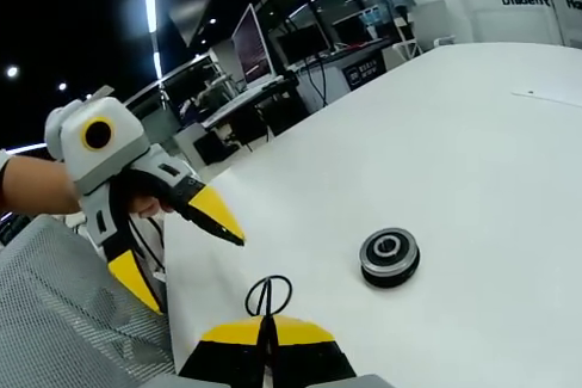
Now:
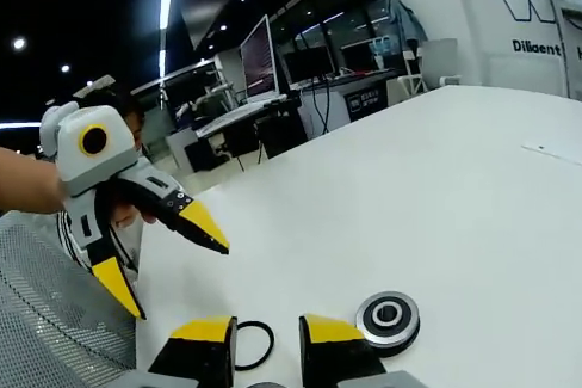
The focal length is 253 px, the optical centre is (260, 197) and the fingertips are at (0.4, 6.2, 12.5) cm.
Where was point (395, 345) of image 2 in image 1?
[397, 274]
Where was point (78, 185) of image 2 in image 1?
[89, 183]
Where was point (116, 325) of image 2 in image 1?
[148, 313]
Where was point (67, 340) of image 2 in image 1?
[104, 329]
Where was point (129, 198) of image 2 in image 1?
[146, 188]
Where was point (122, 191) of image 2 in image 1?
[138, 181]
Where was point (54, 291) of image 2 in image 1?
[88, 284]
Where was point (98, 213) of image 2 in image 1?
[113, 207]
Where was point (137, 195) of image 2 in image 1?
[151, 184]
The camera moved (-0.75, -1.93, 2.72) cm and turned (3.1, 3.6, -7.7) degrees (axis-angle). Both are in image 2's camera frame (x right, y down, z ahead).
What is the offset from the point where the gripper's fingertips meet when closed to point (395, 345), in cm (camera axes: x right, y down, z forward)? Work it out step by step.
Match in image 1: (397, 274)
Lens distortion: too large to triangulate
Depth ≈ 11.4 cm
Right of the camera ≈ 7.9 cm
Down from the camera ≈ 8.7 cm
From the fingertips = (right, down, depth) − fingertips = (7.9, 8.7, 11.4) − (0.4, 6.2, 12.5) = (7.5, 2.5, -1.1) cm
Between the fingers? no
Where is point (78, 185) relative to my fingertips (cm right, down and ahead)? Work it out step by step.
Match in image 1: (89, 183)
Lens distortion: too large to triangulate
Depth ≈ 17.6 cm
Right of the camera ≈ -15.6 cm
Down from the camera ≈ -1.0 cm
From the fingertips = (right, down, depth) − fingertips = (-15.6, -1.0, 17.6) − (0.4, 6.2, 12.5) = (-16.0, -7.2, 5.1) cm
Between the fingers? no
